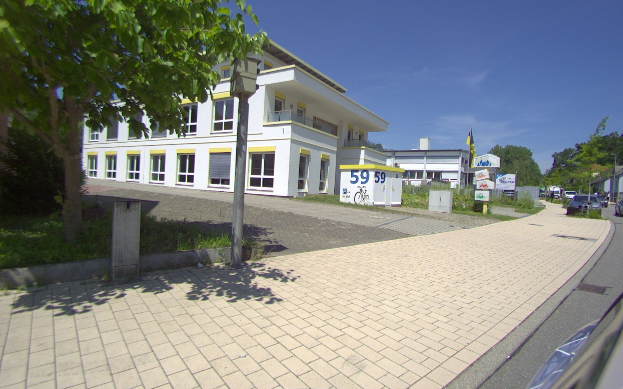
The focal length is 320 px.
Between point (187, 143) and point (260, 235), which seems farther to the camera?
point (187, 143)

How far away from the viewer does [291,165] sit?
61.7 ft

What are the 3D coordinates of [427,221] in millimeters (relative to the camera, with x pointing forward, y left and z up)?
(12138, -4523, -1129)

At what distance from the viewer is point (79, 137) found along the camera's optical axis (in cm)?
474

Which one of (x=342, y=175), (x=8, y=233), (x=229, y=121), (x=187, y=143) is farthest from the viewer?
(x=187, y=143)

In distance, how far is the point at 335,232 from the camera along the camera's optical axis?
8784 millimetres

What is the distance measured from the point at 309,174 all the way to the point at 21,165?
14.5m

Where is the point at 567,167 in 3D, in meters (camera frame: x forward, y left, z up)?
(44.59, -35.97, 3.13)

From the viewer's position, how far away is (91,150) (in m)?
32.3

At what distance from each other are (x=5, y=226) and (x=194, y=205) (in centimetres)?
641

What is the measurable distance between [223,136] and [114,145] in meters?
14.6

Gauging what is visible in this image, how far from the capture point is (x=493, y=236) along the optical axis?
31.4ft

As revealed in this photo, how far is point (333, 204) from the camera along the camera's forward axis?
1643 centimetres

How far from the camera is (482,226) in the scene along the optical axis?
1180cm

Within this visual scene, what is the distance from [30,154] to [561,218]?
81785 millimetres

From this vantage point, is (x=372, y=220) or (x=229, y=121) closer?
(x=372, y=220)

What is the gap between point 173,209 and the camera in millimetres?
11825

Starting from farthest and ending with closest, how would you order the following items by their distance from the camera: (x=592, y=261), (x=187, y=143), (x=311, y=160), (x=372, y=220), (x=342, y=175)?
(x=187, y=143) > (x=311, y=160) > (x=342, y=175) > (x=372, y=220) > (x=592, y=261)

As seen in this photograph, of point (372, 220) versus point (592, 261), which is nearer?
point (592, 261)

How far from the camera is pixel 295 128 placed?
19.0m

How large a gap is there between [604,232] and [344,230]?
1008 centimetres

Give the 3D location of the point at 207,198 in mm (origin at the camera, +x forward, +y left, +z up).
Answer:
(15462, 4789, -336)

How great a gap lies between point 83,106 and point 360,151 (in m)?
24.2
